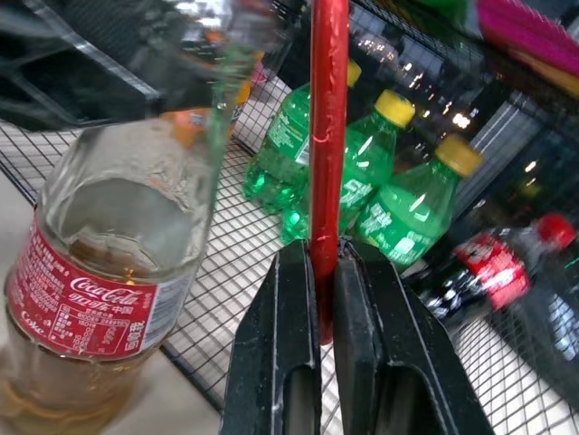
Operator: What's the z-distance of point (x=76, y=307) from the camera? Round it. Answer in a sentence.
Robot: Measured from the camera, point (x=76, y=307) is 0.10m away.
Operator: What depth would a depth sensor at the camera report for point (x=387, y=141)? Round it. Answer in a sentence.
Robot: In this image, the depth of point (x=387, y=141) is roughly 0.28m.
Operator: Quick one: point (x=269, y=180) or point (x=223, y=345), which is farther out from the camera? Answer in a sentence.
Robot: Of point (x=223, y=345) and point (x=269, y=180), the more remote from the camera is point (x=269, y=180).
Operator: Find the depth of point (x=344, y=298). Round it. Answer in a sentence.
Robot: The image puts point (x=344, y=298) at a depth of 0.07m.
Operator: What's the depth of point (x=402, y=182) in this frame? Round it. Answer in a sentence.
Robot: Point (x=402, y=182) appears at a camera distance of 0.27m.
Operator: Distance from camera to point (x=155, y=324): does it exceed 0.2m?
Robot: No.
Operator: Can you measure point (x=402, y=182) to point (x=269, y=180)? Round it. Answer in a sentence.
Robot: The direct distance between point (x=402, y=182) and point (x=269, y=180) works out to 0.12m.
